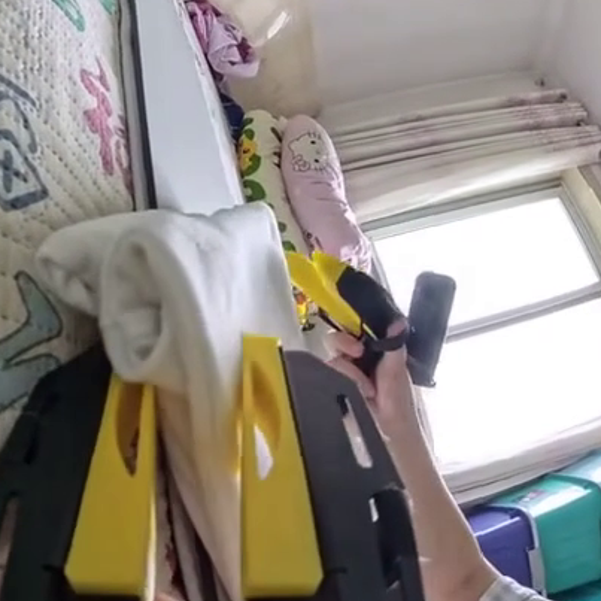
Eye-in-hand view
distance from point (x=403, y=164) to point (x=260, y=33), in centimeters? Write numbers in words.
One hundred eight centimetres.

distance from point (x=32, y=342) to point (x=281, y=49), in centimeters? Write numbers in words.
Two hundred fifty-three centimetres.

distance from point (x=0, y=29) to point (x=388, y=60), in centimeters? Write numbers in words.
Two hundred eighty-four centimetres.

